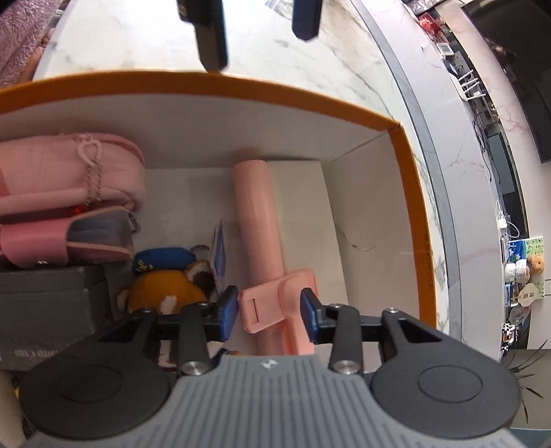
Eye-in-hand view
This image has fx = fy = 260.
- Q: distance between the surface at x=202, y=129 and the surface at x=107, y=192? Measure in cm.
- Close to 6.5 cm.
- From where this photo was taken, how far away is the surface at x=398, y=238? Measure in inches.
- Around 7.0 in.
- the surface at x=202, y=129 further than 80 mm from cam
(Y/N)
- Y
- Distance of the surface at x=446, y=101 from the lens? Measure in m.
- I'd estimate 1.179 m.
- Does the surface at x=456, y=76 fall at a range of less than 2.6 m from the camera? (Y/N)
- Y
